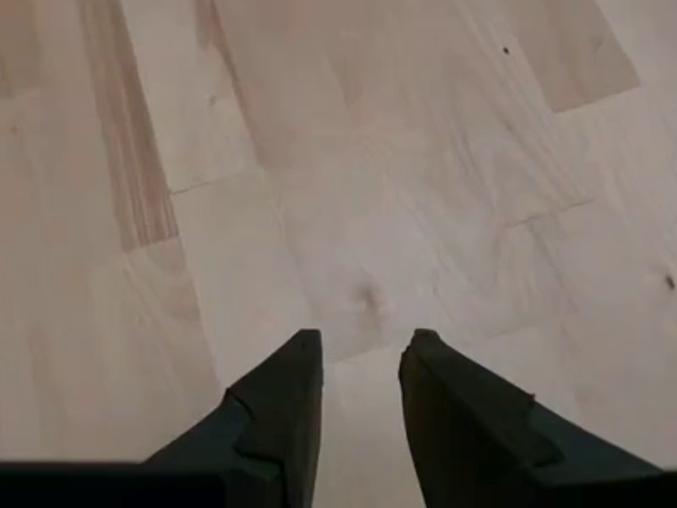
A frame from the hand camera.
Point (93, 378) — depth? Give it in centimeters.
roughly 23.0 cm
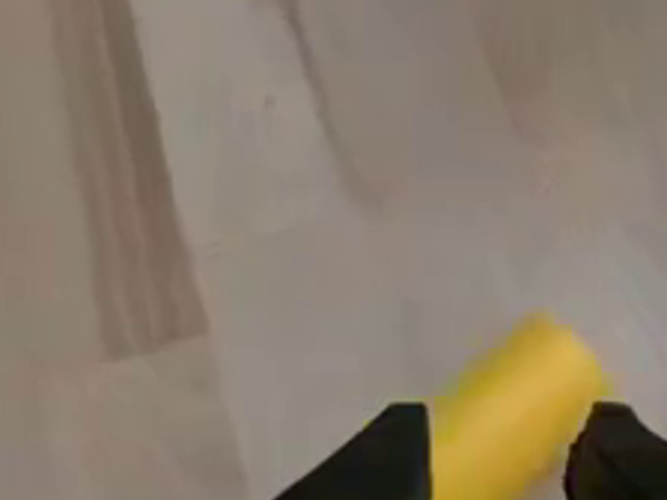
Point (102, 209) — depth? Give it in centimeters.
roughly 26.9 cm
